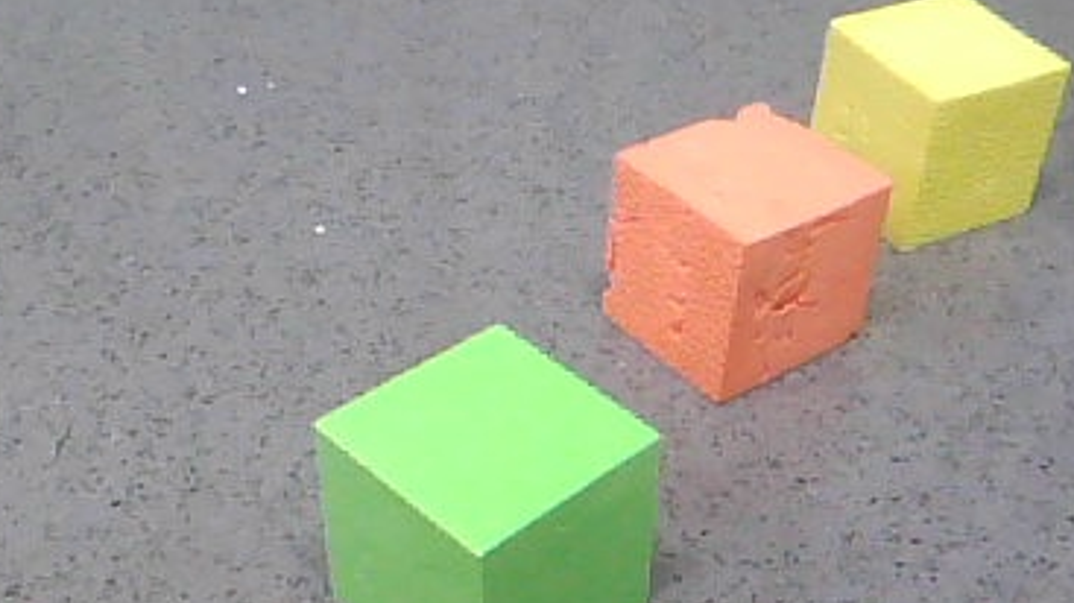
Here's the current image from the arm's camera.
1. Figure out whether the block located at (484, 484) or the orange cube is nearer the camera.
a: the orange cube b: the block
b: the block
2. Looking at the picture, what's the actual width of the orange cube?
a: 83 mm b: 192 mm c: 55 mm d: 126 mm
a: 83 mm
